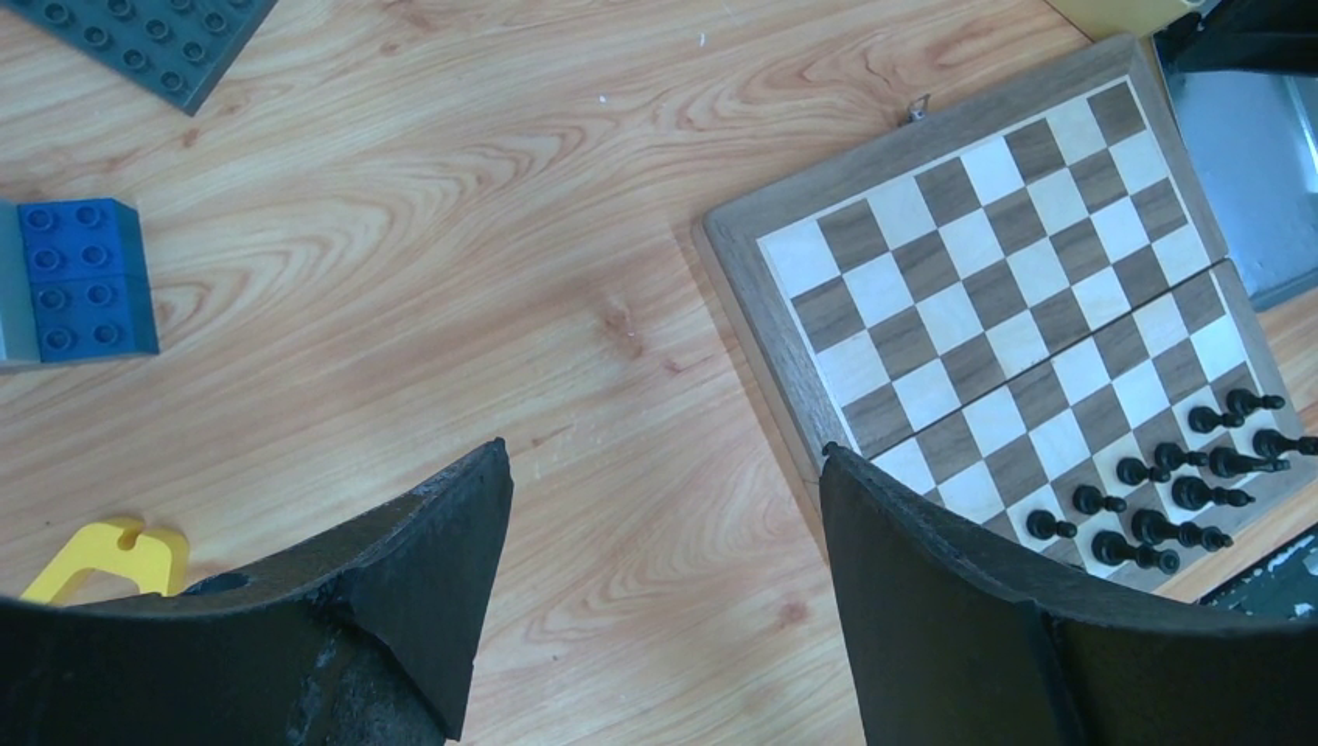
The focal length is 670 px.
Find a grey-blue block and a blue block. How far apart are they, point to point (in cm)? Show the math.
Grey-blue block: at (167, 42), depth: about 28.7 cm
Blue block: at (94, 311), depth: about 26.7 cm
Gap across the image: about 11.9 cm
Depth gap = 28.7 - 26.7 = 2.0 cm
Total distance = sqrt(gap across the image^2 + depth gap^2) = sqrt(11.9^2 + 2.0^2) = 12.1 cm
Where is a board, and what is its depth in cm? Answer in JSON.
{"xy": [995, 306], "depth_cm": 35.3}
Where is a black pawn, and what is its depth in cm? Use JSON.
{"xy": [1113, 552], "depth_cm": 35.7}
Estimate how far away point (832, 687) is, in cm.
34.9
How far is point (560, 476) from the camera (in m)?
0.324
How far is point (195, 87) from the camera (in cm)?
28.9
